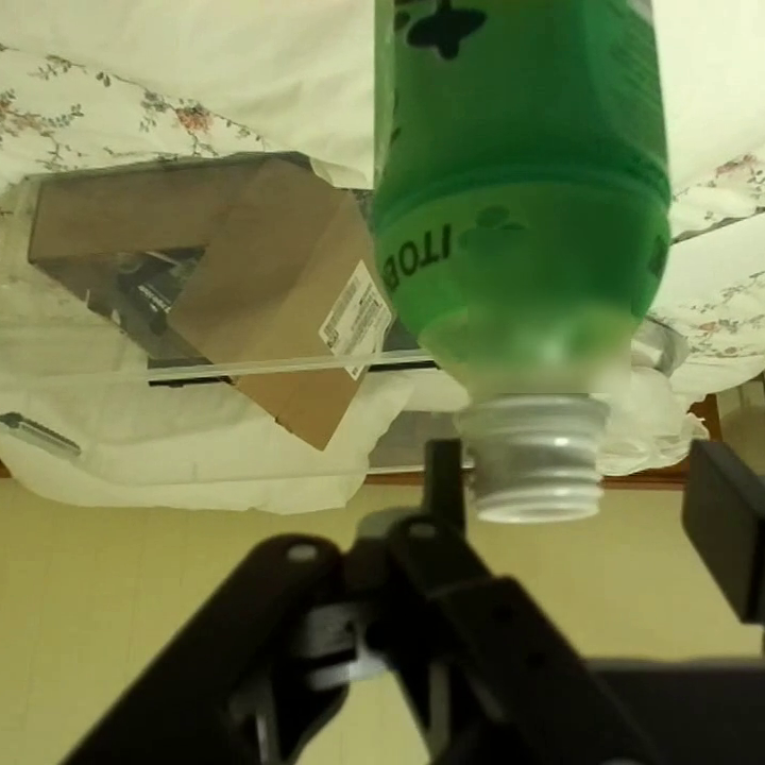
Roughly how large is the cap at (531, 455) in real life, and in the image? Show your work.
Actual size ≈ 2.6 cm
Edges: (531, 394), (531, 523)
Apparent size = 523 − 394 = 129 px
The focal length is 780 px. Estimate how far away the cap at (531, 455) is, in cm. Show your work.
Distance from the camera = focal length × actual size / apparent size = 780 × 2.6 / 129 = 15.7 cm
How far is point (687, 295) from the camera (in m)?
1.110
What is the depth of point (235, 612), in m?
0.102
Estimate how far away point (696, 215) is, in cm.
90.6
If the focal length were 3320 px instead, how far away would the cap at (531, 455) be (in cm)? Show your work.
Distance from the camera = focal length × actual size / apparent size = 3320 × 2.6 / 129 = 66.9 cm
